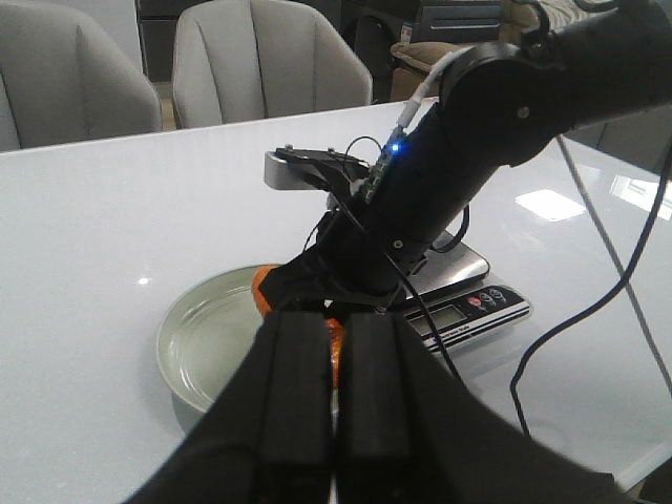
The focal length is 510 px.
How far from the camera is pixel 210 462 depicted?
6.7cm

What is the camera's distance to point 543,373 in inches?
18.25

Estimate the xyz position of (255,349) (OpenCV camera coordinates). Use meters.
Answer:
(-0.015, 0.022, 0.093)

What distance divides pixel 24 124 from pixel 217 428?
1.158 meters

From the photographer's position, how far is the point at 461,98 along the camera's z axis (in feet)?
0.906

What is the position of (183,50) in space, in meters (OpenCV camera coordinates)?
(-0.332, -0.383, 1.118)

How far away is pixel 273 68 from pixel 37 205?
735 millimetres

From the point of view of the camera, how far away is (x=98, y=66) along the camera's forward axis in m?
1.020

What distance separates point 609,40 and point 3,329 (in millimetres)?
520

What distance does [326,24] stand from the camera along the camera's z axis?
1.261 metres

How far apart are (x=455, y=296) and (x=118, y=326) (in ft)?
1.052

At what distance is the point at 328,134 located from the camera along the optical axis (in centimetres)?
93.5

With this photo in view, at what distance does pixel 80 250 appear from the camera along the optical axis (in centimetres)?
58.1

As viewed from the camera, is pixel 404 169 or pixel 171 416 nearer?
pixel 404 169

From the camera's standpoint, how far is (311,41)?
1.260 m

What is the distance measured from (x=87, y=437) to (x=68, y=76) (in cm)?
85.9

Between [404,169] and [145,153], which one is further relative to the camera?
[145,153]

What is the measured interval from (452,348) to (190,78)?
883 millimetres

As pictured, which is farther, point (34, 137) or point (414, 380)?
point (34, 137)

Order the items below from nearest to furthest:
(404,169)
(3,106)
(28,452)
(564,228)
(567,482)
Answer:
(567,482) → (404,169) → (28,452) → (564,228) → (3,106)

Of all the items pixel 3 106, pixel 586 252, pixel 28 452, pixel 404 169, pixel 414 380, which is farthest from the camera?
pixel 3 106

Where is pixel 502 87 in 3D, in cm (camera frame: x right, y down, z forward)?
(8.7, -7.4, 27.1)

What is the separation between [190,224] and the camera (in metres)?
0.643
